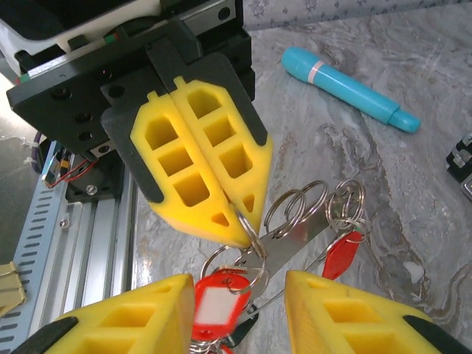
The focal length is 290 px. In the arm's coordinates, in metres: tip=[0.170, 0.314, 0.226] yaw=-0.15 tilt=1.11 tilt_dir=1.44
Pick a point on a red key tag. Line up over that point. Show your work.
Red key tag: pixel (218, 307)
Spot straight below the gripper: (242, 308)
Offset right in the image ~ -0.010 m
Offset up in the image ~ 0.001 m
Image right, in the arm's axes = (cos(yaw), sin(yaw)) = (cos(-0.15), sin(-0.15)) = (0.989, -0.149)
Image up, in the arm's axes = (-sin(yaw), cos(yaw)) = (0.149, 0.989)
Move = offset right * image right + offset up * image up = -0.010 * (0.989, -0.149) + 0.001 * (0.149, 0.989) = (-0.010, 0.002) m
New position = tip + move = (0.170, 0.314) + (-0.010, 0.002) = (0.160, 0.316) m
Length of the move = sqrt((-0.010)**2 + 0.002**2) = 0.010 m
Lined up before moving (within 0.02 m)? 0.010 < 0.02, so yes
